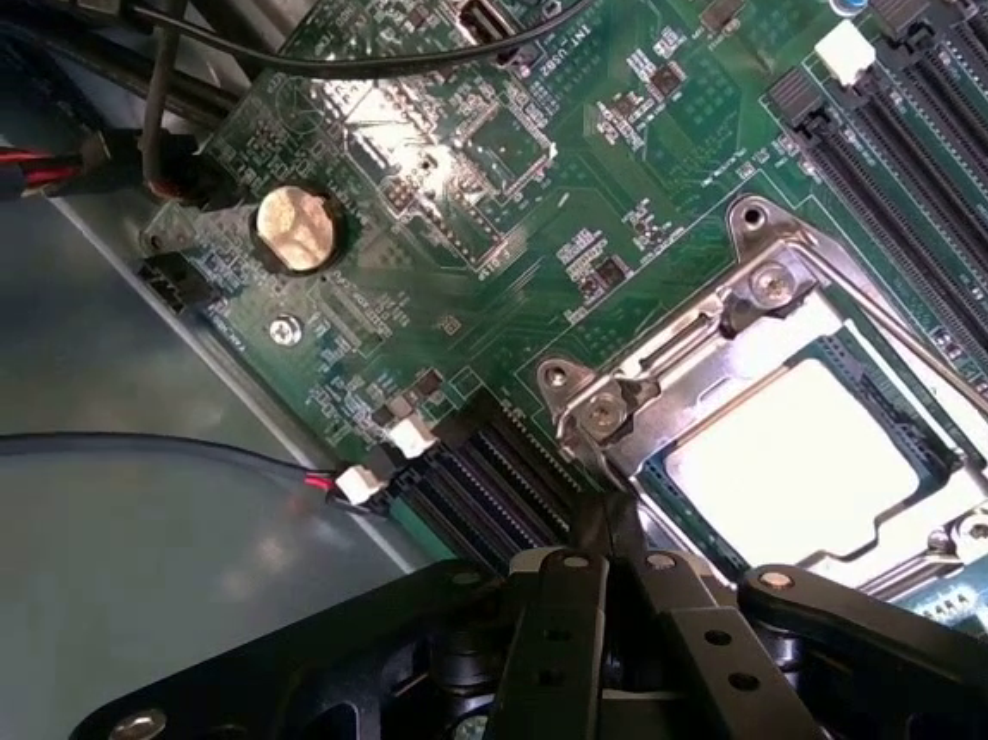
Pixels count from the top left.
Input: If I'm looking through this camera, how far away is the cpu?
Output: It's about 0.15 meters away.
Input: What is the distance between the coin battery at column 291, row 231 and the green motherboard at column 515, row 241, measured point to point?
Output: I get 0.05 meters.
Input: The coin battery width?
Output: Looks like 0.02 meters.
